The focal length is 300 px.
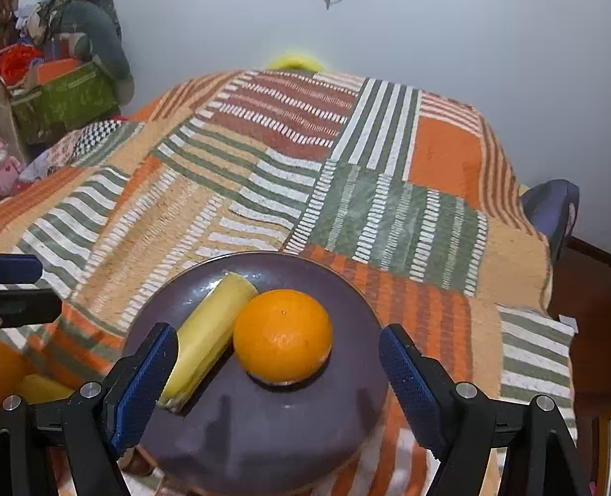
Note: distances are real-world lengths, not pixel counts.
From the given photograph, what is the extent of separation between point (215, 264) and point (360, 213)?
0.574ft

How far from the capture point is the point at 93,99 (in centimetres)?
106.2

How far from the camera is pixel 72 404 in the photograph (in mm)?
55

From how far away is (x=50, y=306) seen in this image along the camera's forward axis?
4.19 inches

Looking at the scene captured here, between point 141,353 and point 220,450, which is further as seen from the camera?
point 220,450

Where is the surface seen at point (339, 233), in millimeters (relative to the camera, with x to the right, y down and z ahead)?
(37, -16, 332)

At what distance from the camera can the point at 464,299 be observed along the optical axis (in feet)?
0.827

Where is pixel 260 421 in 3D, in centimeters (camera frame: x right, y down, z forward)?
(-2.6, 11.0, 17.0)

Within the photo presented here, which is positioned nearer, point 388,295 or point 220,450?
point 220,450

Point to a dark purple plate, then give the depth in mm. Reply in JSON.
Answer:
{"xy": [286, 442], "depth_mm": 159}

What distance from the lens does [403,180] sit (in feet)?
1.165

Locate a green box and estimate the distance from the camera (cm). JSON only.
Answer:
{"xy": [59, 98], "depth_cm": 87.5}

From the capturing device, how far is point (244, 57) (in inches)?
41.26

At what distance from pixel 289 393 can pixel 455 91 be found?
3.906ft

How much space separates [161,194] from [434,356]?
0.998 feet

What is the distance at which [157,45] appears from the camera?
103.4cm

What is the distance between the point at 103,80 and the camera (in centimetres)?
106.8

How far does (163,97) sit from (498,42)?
1.123m

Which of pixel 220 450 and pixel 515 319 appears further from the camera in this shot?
pixel 515 319
